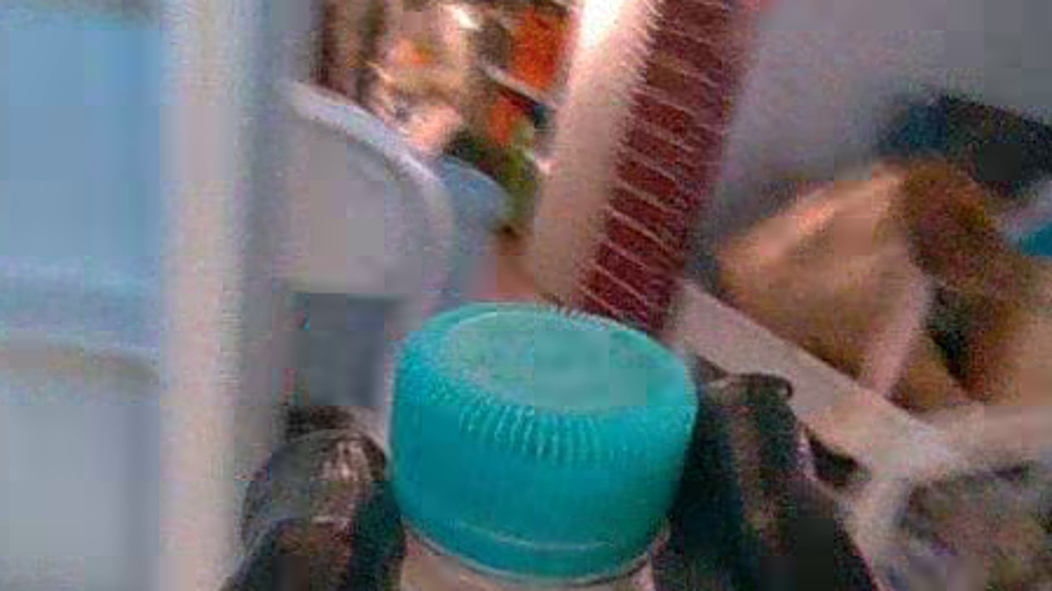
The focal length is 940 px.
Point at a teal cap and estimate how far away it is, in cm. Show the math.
Position in the image: (540, 439)
Endpoints: (392, 408), (679, 480)
Span in the image = sqrt((679 - 392)^2 + (480 - 408)^2) = 296 px
Real span: about 2.7 cm
Distance = focal length * real span / span in the image = 940 * 2.7 / 296 = 8.6 cm
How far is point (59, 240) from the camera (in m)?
0.488
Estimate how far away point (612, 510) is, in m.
0.084
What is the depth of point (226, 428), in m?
0.493
